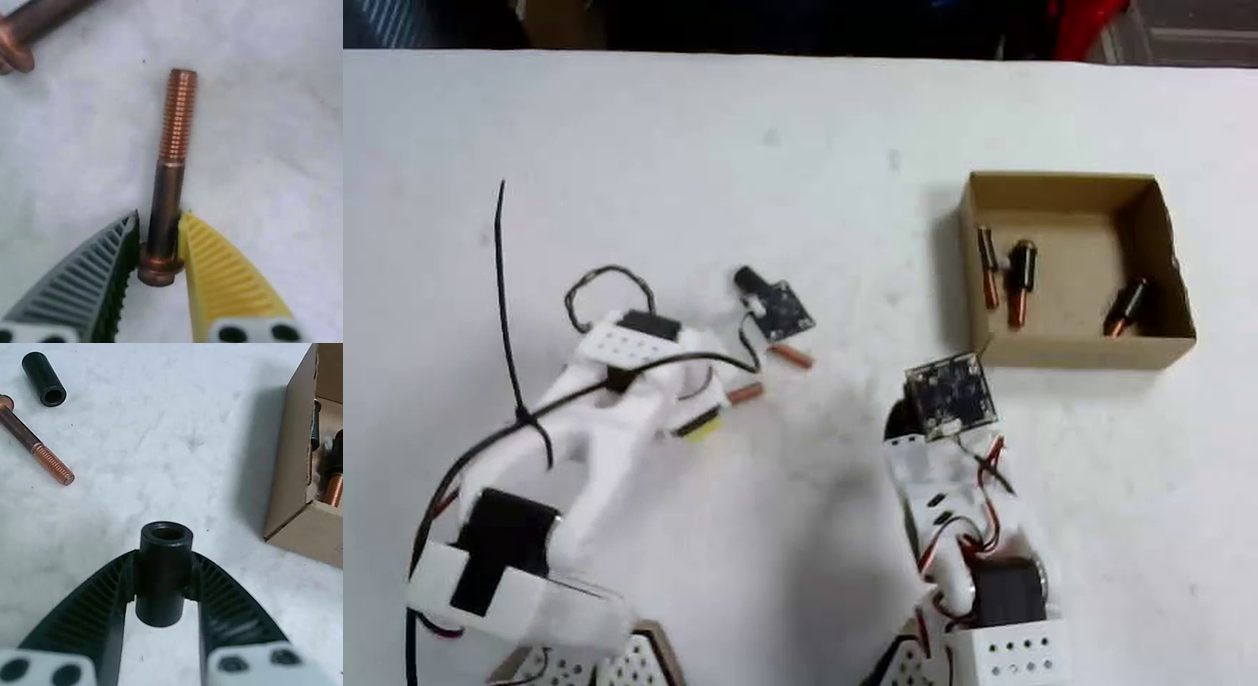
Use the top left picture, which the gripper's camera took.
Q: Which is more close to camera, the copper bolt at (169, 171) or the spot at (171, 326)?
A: copper bolt at (169, 171)
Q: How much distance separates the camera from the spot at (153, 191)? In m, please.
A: 0.112
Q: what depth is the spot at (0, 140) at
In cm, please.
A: 10.7
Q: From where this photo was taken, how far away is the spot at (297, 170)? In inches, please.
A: 4.4
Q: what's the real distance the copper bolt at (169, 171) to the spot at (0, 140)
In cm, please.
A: 5.8
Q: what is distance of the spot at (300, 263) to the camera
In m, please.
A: 0.128
